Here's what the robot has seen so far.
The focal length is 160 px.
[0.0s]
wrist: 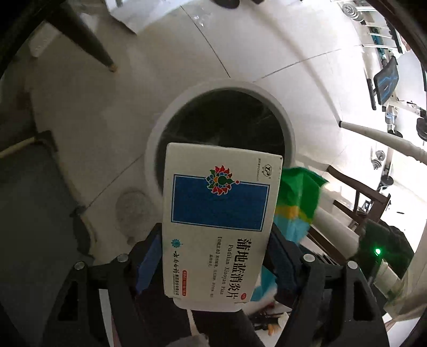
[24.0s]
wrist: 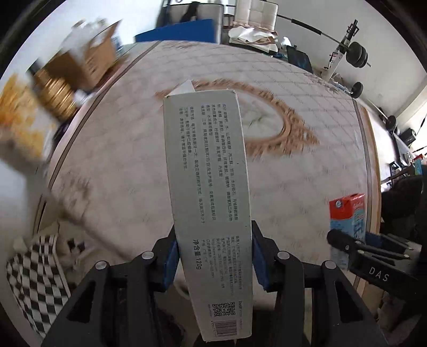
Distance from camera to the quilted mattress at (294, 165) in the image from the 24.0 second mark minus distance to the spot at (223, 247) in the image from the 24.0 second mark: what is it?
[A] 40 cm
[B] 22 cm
[B]
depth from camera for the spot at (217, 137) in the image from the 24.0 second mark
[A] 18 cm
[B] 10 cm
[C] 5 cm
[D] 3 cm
[B]
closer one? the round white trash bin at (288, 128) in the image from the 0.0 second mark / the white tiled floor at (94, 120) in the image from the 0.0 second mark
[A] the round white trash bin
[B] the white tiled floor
[A]
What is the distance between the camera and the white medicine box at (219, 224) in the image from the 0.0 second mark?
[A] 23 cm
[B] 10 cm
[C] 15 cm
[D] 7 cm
[B]
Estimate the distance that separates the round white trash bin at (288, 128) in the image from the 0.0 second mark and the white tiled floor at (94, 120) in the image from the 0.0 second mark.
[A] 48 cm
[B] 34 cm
[A]
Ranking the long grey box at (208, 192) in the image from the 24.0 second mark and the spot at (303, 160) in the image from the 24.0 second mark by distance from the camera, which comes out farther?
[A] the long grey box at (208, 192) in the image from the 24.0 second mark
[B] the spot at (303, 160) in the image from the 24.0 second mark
[B]
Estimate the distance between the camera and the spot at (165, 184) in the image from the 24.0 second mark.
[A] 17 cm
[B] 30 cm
[B]
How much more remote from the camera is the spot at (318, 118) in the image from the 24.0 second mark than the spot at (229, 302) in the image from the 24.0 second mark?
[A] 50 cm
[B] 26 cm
[B]
